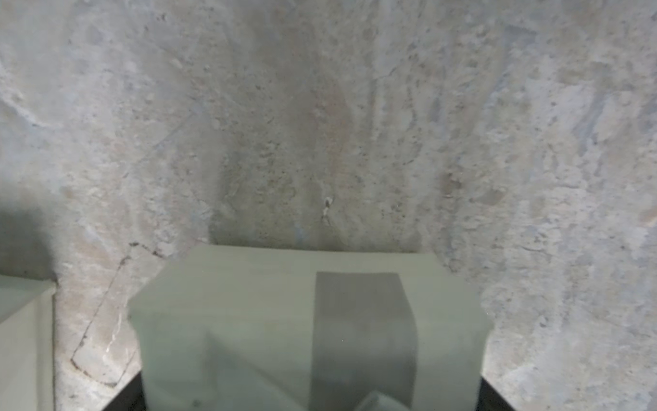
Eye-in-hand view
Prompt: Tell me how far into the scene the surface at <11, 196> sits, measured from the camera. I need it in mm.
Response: That's 98mm.

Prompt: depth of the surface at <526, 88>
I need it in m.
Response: The depth is 0.10m.

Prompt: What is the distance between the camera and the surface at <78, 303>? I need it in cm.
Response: Close to 11cm.

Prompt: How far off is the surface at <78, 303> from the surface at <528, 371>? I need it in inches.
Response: I get 6in.

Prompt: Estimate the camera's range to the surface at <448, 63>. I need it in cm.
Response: The depth is 9cm.

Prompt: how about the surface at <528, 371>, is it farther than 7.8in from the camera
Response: No

